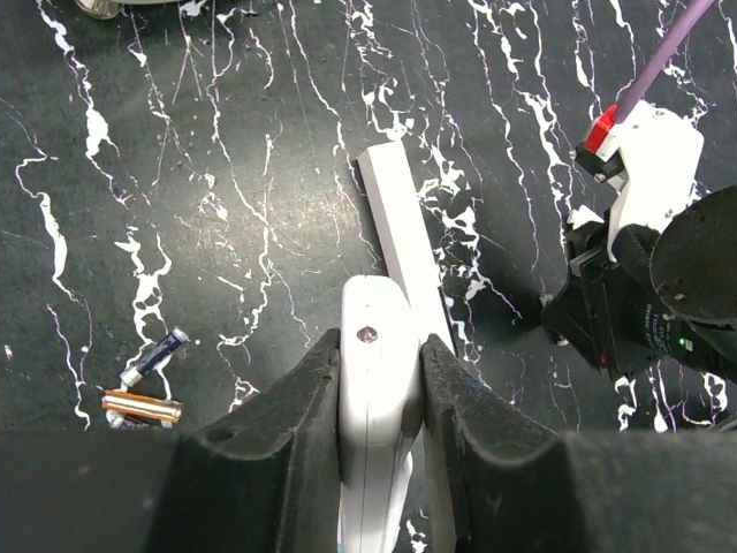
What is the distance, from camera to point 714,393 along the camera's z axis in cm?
44.7

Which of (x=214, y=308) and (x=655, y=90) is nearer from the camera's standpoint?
(x=214, y=308)

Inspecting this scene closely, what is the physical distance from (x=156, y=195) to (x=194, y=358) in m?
0.103

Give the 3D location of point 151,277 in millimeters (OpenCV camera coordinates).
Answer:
(-131, 0, 306)

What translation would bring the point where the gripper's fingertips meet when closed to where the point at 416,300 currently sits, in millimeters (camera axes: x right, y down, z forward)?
(27, -4, 178)

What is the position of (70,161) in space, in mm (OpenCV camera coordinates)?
(-173, -67, 296)

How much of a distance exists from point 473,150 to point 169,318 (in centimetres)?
24.5

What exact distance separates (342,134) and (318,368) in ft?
0.864

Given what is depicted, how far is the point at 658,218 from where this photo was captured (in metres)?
0.257

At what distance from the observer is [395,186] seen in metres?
0.327

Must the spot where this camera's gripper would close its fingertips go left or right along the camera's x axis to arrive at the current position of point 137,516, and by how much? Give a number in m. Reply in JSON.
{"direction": "left", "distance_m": 0.020}

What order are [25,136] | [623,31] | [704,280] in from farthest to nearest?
[623,31], [25,136], [704,280]

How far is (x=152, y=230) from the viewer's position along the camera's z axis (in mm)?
308

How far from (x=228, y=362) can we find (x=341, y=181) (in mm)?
141

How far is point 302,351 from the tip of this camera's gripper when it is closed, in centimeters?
19.1

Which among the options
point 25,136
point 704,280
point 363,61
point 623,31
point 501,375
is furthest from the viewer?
point 623,31

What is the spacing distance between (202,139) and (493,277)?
226mm

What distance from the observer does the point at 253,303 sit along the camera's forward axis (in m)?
0.324

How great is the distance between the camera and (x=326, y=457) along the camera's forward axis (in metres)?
0.096

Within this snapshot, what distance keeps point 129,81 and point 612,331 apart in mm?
322

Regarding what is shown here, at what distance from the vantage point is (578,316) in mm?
328

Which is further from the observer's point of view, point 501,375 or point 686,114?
point 686,114

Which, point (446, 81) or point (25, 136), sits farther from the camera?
point (446, 81)

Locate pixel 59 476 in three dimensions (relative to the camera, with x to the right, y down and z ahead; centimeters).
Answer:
(-2.0, 1.3, 3.3)

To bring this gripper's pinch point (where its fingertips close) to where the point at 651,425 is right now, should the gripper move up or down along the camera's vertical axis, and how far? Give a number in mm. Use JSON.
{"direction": "down", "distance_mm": 112}

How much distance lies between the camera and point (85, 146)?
11.75 inches

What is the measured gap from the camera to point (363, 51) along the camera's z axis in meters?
0.354
